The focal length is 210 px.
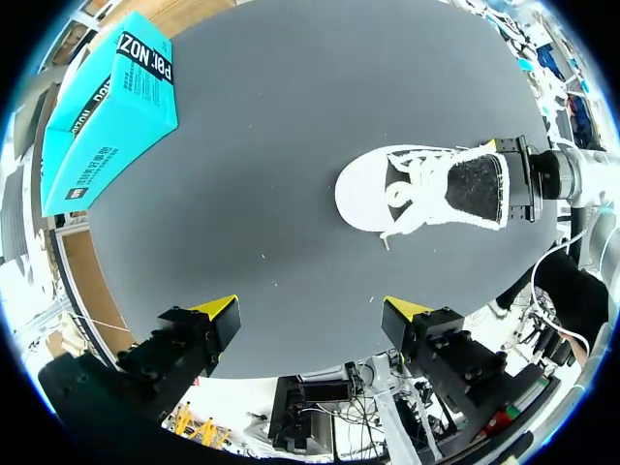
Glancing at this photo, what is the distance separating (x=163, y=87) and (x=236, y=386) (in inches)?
79.04

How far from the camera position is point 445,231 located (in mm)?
253

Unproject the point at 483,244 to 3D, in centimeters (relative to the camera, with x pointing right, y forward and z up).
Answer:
(29.2, 25.7, -2.9)

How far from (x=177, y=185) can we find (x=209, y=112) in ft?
0.373

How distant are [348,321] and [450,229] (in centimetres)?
20.5

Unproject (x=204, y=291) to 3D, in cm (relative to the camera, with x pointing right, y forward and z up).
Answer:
(-16.3, 27.1, -9.7)

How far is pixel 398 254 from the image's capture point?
259 millimetres

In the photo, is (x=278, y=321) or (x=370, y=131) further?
(x=278, y=321)

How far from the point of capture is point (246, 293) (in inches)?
10.63

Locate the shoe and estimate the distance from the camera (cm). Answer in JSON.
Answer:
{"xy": [426, 189], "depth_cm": 16.7}

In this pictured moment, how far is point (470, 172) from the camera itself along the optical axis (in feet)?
0.460

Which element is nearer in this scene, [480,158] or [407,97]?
[480,158]

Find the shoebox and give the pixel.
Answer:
[108, 107]

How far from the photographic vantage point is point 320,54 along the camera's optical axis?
8.44 inches

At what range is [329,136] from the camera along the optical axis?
23.5 cm

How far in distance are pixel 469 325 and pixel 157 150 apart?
1.991 meters

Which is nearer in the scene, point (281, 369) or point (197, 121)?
point (197, 121)

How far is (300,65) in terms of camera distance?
218 mm

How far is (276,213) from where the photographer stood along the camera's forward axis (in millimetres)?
252
